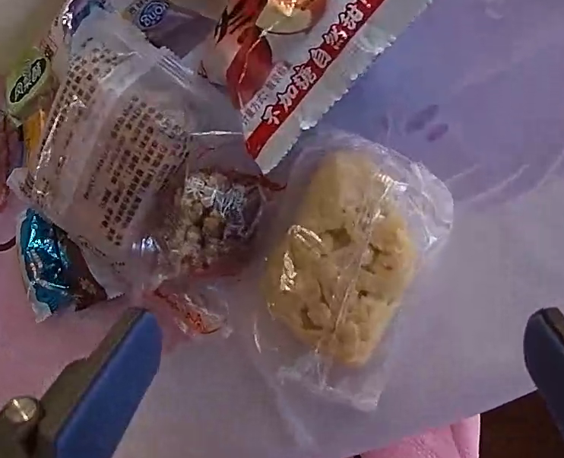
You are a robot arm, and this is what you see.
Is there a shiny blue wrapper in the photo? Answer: Yes, on the left side.
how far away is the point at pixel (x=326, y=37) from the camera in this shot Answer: 14.7 cm.
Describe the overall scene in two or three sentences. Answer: Several packaged snacks lie on a pale purple surface, including a yellowish, crumbly-looking piece in a clear wrapper. Other packets with printed text and a shiny blue wrapper are bunched together at the left and top. Two dark blue gripper jaws reach in from the lower left and right edges.
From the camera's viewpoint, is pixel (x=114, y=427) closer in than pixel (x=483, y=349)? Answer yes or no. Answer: Yes.
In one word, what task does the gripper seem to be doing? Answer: Grasping
